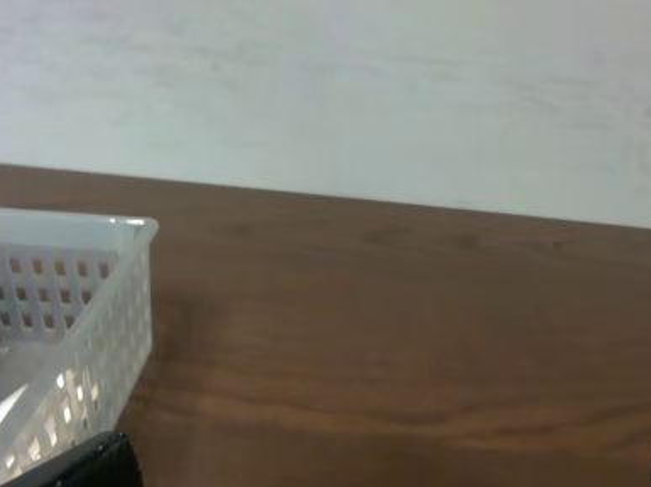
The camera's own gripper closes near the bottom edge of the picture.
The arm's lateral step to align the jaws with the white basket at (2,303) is 24cm left.
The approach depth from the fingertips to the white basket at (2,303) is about 23cm.
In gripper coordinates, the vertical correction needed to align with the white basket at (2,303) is 9cm down.
